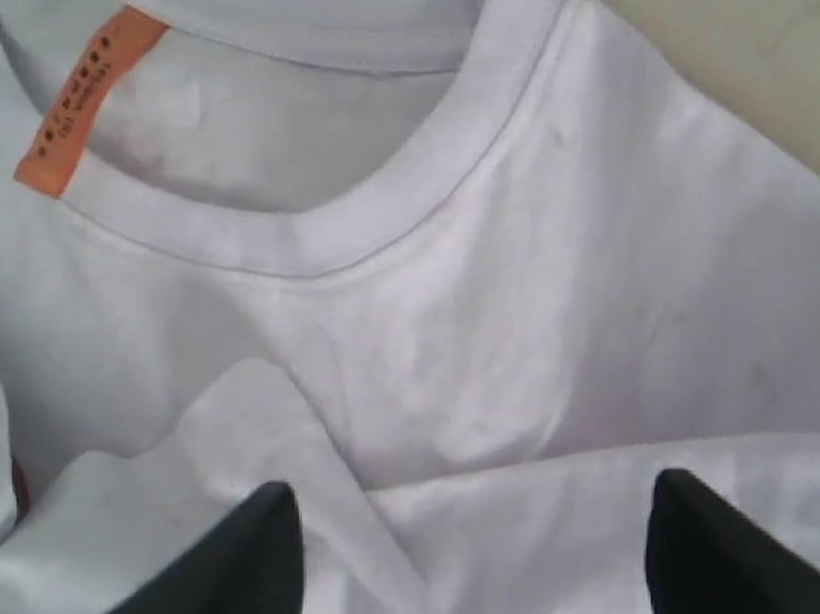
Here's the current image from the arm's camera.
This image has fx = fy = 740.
Question: Estimate how much forward motion is left before the fingertips draw level with the orange neck tag.
Answer: 110 millimeters

Question: Gripper needs to go left or right to reach the orange neck tag?
Answer: left

